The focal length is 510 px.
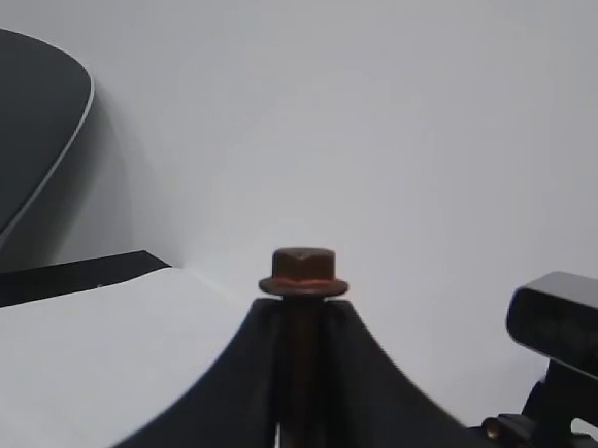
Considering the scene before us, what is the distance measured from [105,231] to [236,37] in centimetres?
40.0

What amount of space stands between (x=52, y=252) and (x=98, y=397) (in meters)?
0.535

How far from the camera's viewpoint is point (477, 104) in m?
0.549

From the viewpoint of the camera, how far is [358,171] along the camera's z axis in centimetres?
63.2

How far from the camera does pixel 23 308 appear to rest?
0.553 m

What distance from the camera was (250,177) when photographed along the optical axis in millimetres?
717

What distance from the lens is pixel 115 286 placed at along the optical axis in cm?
66.4

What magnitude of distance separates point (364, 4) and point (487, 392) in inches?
18.60

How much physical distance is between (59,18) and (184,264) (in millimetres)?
484

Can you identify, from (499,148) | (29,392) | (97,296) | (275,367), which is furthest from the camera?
(97,296)

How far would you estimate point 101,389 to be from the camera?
0.477 meters

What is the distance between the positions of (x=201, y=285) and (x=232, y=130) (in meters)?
0.232

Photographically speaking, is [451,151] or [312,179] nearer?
[451,151]

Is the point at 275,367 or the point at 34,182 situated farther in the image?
the point at 34,182

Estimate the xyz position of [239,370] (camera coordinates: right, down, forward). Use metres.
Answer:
(-0.010, 0.024, 0.085)

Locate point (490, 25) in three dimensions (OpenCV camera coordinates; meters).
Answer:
(0.202, -0.210, 0.534)

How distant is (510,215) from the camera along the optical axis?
1.793ft

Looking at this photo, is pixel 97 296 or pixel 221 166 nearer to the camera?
pixel 97 296

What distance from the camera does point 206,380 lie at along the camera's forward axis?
0.269ft

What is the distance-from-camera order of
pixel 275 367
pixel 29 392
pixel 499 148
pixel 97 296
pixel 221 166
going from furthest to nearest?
pixel 221 166 > pixel 97 296 > pixel 499 148 > pixel 29 392 > pixel 275 367

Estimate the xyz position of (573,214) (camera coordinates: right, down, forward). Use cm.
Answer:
(27.6, -1.0, 51.8)

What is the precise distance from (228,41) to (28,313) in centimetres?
42.9

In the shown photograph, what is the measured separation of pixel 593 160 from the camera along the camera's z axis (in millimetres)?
501
